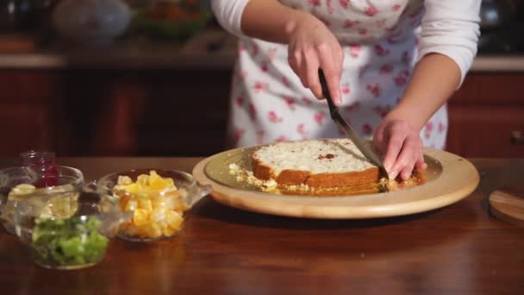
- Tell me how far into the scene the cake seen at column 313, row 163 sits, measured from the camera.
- Approximately 1.95 m
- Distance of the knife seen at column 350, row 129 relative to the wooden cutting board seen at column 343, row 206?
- Approximately 0.22 m
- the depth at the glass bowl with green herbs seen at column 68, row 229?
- Approximately 1.61 m
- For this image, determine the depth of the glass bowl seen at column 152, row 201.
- Approximately 1.70 m
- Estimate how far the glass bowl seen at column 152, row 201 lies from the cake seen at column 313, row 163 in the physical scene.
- Approximately 0.33 m
